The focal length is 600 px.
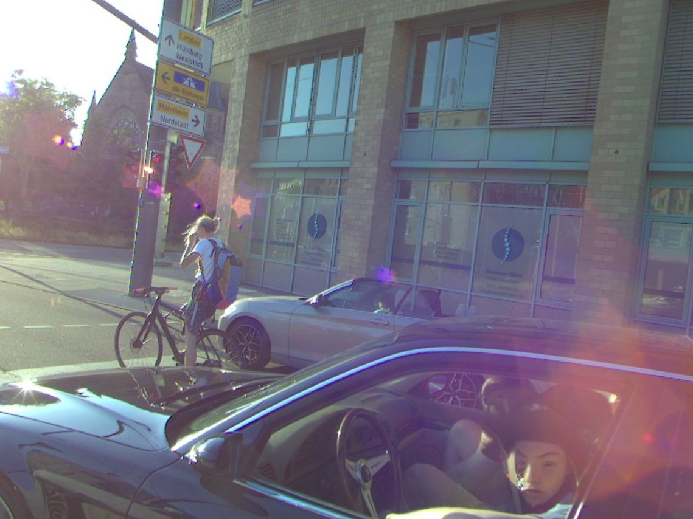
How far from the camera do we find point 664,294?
1173cm

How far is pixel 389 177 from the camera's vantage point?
1480 centimetres

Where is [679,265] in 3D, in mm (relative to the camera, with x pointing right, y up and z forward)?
(6024, -114, 11681)

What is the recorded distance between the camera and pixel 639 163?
11.3 m

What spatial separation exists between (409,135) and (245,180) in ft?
19.1

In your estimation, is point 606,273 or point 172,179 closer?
point 606,273

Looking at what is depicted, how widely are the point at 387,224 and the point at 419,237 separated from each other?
0.90 metres

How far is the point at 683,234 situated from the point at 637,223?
3.28ft

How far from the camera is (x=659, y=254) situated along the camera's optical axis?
11.8m

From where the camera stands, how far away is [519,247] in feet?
43.2

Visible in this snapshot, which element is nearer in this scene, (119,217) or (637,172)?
(637,172)

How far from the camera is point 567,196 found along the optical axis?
1484cm

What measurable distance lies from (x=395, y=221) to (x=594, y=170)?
479 cm

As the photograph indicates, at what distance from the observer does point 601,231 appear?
11.6m

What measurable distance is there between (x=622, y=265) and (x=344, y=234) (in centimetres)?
616

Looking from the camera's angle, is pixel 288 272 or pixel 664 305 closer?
pixel 664 305

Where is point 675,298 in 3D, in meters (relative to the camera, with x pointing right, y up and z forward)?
(5.94, -0.68, 11.64)

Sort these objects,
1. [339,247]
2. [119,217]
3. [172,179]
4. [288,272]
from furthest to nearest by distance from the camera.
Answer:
1. [119,217]
2. [172,179]
3. [288,272]
4. [339,247]

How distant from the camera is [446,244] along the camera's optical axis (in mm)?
14121

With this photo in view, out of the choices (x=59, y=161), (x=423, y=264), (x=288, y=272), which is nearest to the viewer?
(x=423, y=264)

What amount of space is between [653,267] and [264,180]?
36.2ft

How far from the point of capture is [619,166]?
11.5 metres

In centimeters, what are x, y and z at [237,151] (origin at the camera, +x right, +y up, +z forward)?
(-334, 320, 1809)
